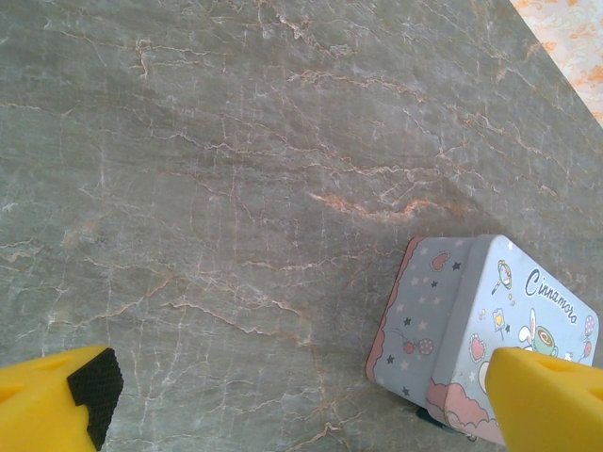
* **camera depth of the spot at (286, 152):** 0.254 m.
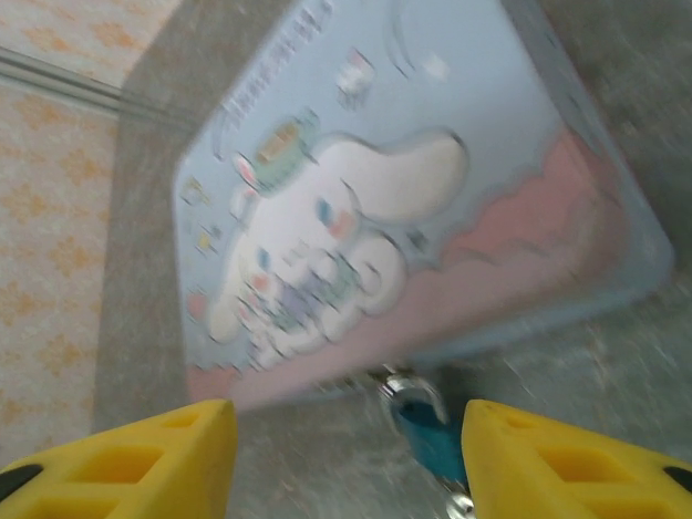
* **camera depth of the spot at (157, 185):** 0.475 m.
